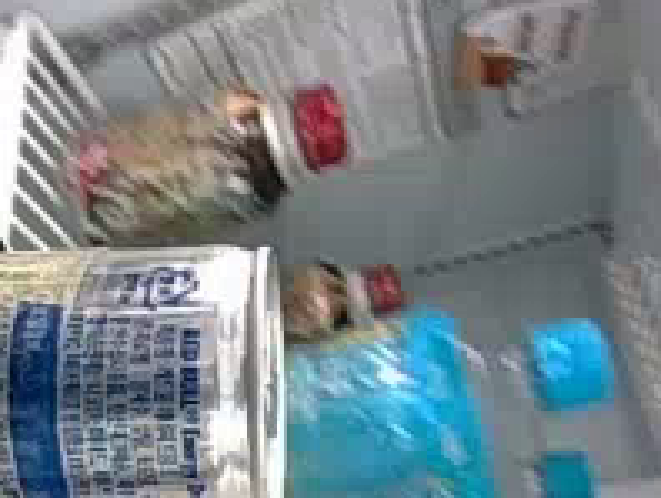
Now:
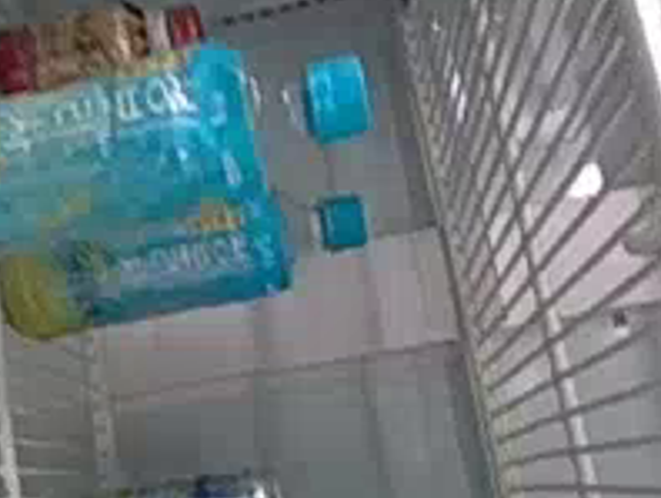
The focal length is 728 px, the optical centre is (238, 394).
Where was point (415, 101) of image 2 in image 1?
[624, 336]
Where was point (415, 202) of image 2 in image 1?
[639, 446]
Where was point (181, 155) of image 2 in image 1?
[394, 428]
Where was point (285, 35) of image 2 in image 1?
[478, 281]
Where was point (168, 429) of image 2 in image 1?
out of view
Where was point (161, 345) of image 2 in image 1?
out of view
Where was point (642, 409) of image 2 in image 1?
out of view
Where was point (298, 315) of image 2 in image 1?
out of view
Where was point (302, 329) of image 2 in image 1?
out of view
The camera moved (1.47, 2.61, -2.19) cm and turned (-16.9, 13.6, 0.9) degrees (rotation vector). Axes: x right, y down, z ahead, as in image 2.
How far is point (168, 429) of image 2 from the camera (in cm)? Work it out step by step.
Same point in image 1: out of view, so can't triangulate
Estimated depth ≈ 55.4 cm
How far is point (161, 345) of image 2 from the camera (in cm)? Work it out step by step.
Same point in image 1: out of view, so can't triangulate
Estimated depth ≈ 55.4 cm
